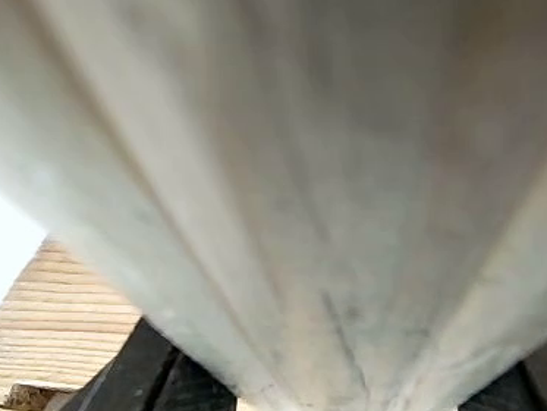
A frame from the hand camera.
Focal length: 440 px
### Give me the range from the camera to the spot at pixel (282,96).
Somewhere near 0.038 meters.

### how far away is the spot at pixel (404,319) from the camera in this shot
Its depth is about 0.054 meters.

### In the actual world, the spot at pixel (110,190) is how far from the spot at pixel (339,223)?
It comes to 0.024 meters.

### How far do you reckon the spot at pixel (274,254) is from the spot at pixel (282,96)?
It's about 0.019 meters.

